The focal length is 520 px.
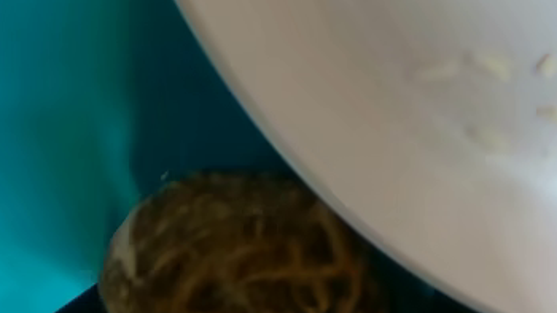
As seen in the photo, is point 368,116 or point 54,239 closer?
point 368,116

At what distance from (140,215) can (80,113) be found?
19mm

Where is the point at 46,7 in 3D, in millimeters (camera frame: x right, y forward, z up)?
(-32, 71, 21)

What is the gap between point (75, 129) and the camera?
0.266ft

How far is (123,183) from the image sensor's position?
3.38 inches

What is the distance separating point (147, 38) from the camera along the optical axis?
0.073 metres

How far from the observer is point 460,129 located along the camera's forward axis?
77mm

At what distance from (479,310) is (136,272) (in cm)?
4.9

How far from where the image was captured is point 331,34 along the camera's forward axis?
2.65 inches

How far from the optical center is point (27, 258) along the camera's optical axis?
9.4 centimetres

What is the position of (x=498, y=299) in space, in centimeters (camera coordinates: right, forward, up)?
(3.2, 7.5, -2.0)

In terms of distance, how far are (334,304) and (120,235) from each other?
32 mm

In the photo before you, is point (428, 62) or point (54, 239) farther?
point (54, 239)

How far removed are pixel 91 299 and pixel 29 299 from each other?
0.081ft

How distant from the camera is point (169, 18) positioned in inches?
2.82

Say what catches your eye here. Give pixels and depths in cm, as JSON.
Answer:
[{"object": "plate", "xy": [490, 156], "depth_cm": 7.9}]

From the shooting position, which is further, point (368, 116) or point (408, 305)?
point (408, 305)

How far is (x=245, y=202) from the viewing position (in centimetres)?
7.6
